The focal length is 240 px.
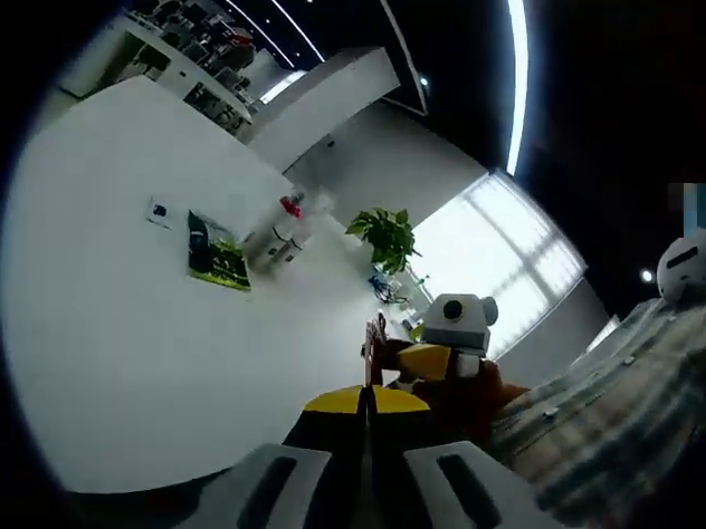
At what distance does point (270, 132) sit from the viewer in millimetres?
2423

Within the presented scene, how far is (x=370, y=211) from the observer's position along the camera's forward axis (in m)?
2.962

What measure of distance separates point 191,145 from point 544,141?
9.289 feet

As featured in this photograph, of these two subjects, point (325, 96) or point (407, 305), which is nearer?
point (407, 305)

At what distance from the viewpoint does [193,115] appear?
630 millimetres

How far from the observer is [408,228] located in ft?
4.216

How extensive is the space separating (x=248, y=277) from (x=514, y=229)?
2827mm

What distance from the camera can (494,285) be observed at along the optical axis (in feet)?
7.324

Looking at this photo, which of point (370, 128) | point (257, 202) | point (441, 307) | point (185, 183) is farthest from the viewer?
point (370, 128)

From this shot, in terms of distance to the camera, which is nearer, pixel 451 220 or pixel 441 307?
pixel 441 307

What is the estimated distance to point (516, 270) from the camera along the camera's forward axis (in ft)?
7.090

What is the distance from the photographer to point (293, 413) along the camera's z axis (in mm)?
245

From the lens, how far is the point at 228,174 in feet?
1.908

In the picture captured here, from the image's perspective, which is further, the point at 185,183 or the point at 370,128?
the point at 370,128

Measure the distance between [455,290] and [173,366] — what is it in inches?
101.76

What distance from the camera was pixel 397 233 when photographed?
1171mm

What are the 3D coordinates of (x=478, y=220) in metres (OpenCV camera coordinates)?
(1.469, -0.538, 2.468)

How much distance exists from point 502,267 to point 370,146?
2.490 meters

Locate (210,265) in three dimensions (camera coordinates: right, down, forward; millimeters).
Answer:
(-213, -2, 307)

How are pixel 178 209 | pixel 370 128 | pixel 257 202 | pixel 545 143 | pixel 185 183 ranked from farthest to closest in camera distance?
pixel 370 128, pixel 545 143, pixel 257 202, pixel 185 183, pixel 178 209

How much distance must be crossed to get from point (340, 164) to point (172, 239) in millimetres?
3423

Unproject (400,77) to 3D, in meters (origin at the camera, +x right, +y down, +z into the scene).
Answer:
(0.651, -2.780, 2.623)

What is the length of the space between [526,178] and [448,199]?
114.8cm
